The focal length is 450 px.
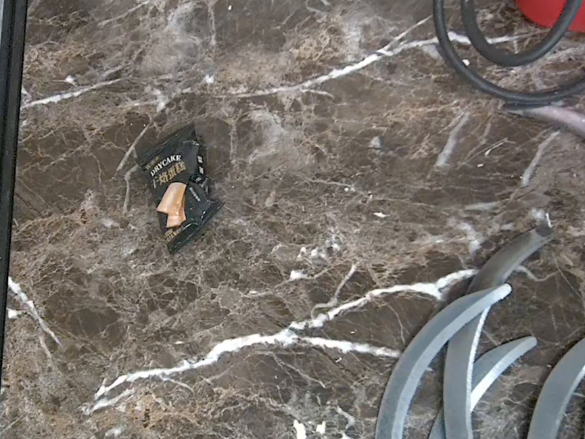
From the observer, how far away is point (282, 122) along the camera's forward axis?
13.70 inches

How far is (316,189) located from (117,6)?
0.237m

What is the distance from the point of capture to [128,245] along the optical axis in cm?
33.3

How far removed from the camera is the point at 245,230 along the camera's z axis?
33.0 cm

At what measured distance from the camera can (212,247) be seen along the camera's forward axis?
0.328 meters

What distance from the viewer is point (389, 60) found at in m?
0.352

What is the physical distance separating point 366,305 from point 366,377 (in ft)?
0.142

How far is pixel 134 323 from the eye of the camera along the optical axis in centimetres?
31.9

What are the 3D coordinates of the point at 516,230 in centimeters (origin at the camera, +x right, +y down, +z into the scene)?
(14.2, 0.7, 31.7)

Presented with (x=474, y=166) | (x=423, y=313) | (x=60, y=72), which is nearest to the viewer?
(x=423, y=313)

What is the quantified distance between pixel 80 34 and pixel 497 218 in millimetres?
361

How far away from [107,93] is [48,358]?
0.204 metres

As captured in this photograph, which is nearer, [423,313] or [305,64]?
[423,313]

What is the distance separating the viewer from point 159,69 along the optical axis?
368mm

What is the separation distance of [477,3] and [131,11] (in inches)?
10.87

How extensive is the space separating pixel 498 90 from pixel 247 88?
17.6cm

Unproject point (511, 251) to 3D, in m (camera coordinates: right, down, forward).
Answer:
(0.136, 0.019, 0.311)

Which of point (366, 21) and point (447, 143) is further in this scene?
point (366, 21)

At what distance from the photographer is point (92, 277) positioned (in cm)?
33.0

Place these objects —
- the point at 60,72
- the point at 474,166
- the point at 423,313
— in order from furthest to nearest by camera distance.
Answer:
the point at 60,72 → the point at 474,166 → the point at 423,313

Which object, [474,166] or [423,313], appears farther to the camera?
[474,166]

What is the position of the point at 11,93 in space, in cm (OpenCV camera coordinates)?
(-26.5, -11.1, 39.7)

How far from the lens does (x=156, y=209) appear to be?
338 mm
